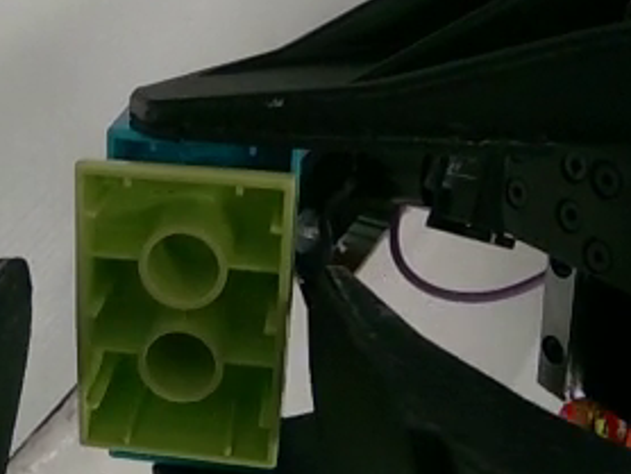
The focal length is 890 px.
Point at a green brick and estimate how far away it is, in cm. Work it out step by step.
Pixel: (187, 246)
Opposite edges: (78, 307), (287, 319)
Span in the image = sqrt((287 - 78)^2 + (319 - 307)^2) = 209 px
Real span: about 3.1 cm
Depth = focal length * real span / span in the image = 890 * 3.1 / 209 = 13.2 cm
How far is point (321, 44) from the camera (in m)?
0.153
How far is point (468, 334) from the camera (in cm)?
79.7
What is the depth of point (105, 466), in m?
0.489
